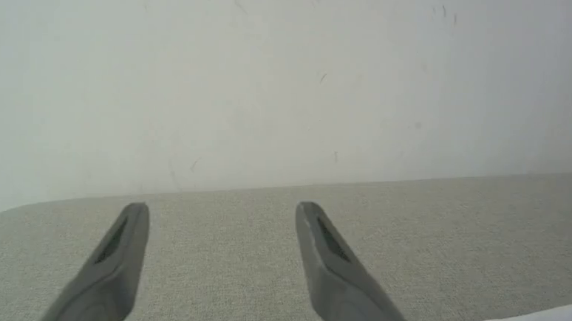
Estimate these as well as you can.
* **the surface at (375, 187) depth (from camera):** 45 cm.
* **the surface at (242, 130) depth estimate:** 56 cm.
* **depth to the surface at (149, 186):** 58 cm.
* **the surface at (231, 93) or the surface at (258, 288) in front:** The surface at (258, 288).
* **distance from camera to the surface at (305, 5):** 51 cm.
* **lens-to-surface at (551, 292) distance:** 29 cm.
* **range the surface at (375, 187) to the surface at (231, 93):** 25 cm.
* **range the surface at (305, 5) to the surface at (149, 186):** 37 cm.
